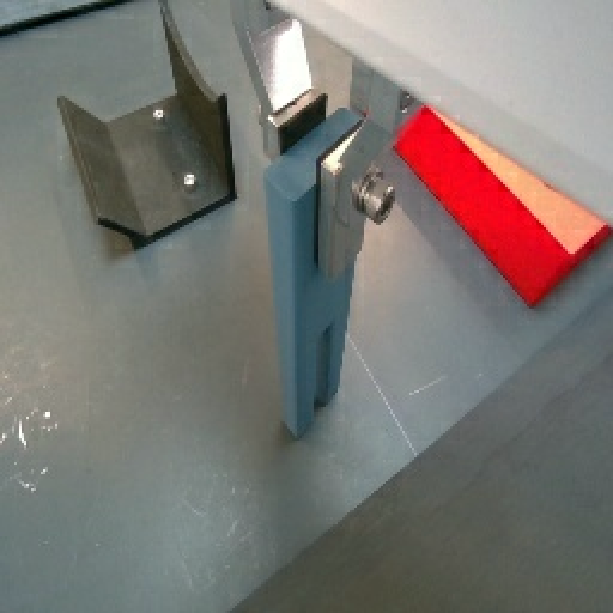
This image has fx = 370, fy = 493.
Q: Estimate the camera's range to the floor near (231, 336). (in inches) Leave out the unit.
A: 10.4
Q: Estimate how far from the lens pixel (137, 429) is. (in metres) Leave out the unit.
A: 0.235
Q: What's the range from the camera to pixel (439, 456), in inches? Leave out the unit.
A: 8.8
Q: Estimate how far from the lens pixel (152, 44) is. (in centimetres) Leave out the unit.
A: 41.1
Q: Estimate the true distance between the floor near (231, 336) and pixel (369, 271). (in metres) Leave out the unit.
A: 0.113
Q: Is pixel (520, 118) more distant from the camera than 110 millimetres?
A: no
